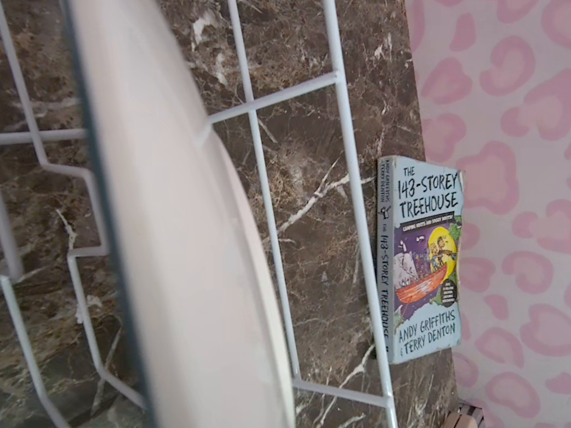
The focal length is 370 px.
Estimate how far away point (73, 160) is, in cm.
18.8
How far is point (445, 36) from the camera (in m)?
0.472
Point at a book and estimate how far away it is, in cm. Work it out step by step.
Pixel: (418, 188)
Edges: (418, 356), (420, 161)
Size in the image = √((420 - 418)² + (356 - 161)²) = 195 px
Real size ≈ 19.7 cm
Distance = focal length × real size / size in the image = 370 × 19.7 / 195 = 37.4 cm
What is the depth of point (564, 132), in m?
0.424
